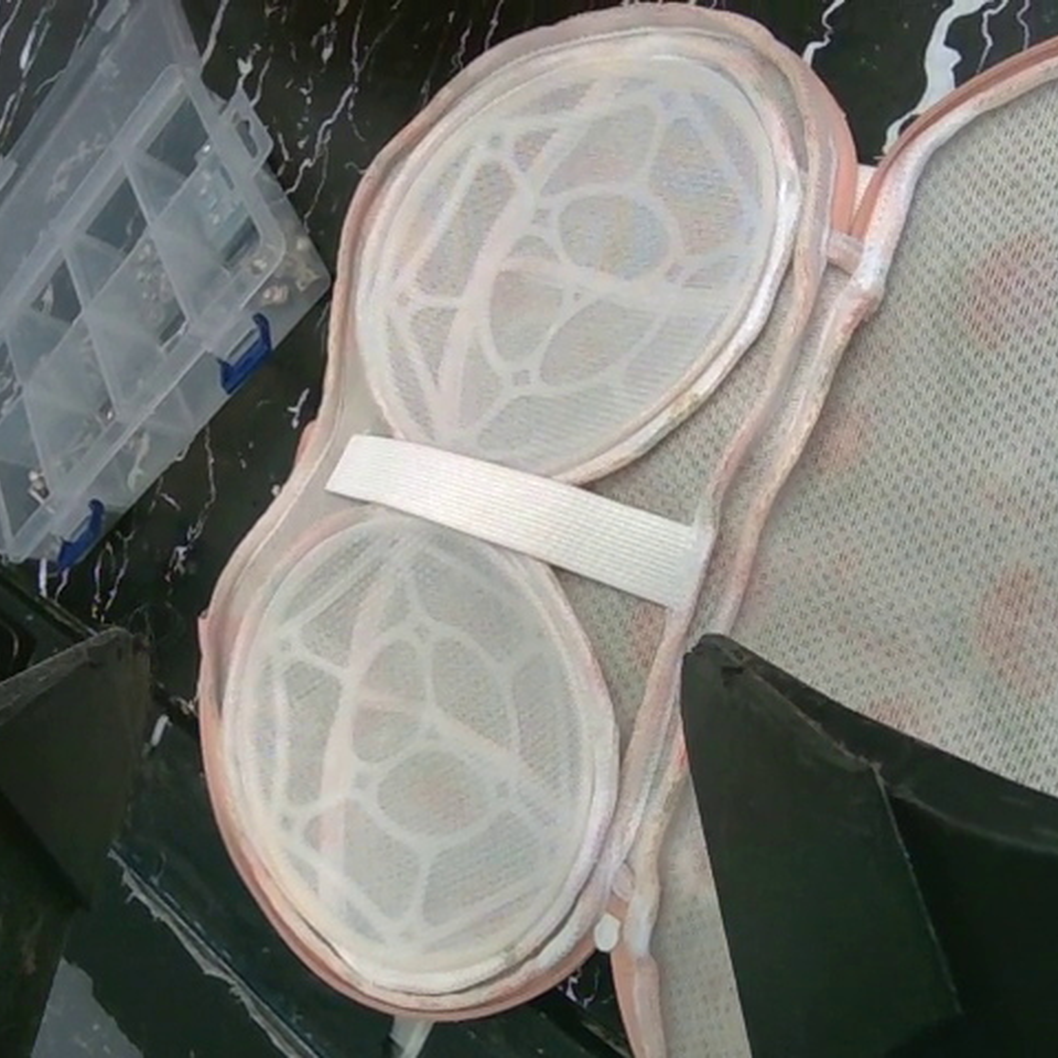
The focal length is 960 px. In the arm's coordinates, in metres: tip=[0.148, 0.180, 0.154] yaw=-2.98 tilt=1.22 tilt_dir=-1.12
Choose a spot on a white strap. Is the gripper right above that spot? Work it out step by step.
White strap: pixel (609, 541)
Spot straight below the gripper: (745, 702)
Gap right in the picture ≈ -0.023 m
Gap up in the picture ≈ 0.043 m
Picture right, in the arm's axes = (cos(yaw), sin(yaw)) = (cos(-2.98), sin(-2.98)) = (-0.987, -0.161)
Picture up, in the arm's axes = (-sin(yaw), cos(yaw)) = (0.161, -0.987)
Move = gap right · picture right + gap up · picture up = -0.023 · (-0.987, -0.161) + 0.043 · (0.161, -0.987) = (0.030, -0.039) m
Goal = tip + move = (0.148, 0.180) + (0.030, -0.039) = (0.178, 0.141) m
Distance to move = √(0.030² + (-0.039)²) = 0.049 m
Lined up (within 0.02 m)? 0.049 ≥ 0.02, so no
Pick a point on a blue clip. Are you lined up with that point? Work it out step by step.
Blue clip: pixel (258, 351)
Spot straight below the gripper: (745, 702)
Gap right in the picture ≈ -0.169 m
Gap up in the picture ≈ 0.139 m
Picture right, in the arm's axes = (cos(yaw), sin(yaw)) = (cos(-2.98), sin(-2.98)) = (-0.987, -0.161)
Picture up, in the arm's axes = (-sin(yaw), cos(yaw)) = (0.161, -0.987)
Move = gap right · picture right + gap up · picture up = -0.169 · (-0.987, -0.161) + 0.139 · (0.161, -0.987) = (0.189, -0.110) m
Goal = tip + move = (0.148, 0.180) + (0.189, -0.110) = (0.337, 0.070) m
Distance to move = √(0.189² + (-0.110)²) = 0.219 m
Lined up (within 0.02 m)? 0.219 ≥ 0.02, so no
